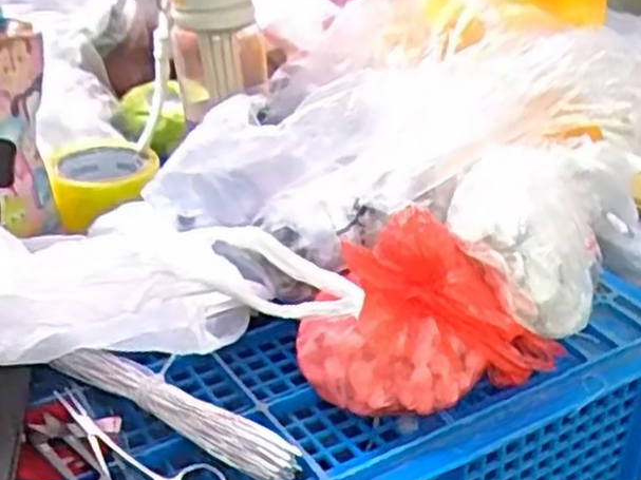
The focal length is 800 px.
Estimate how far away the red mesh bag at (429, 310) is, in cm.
53.2
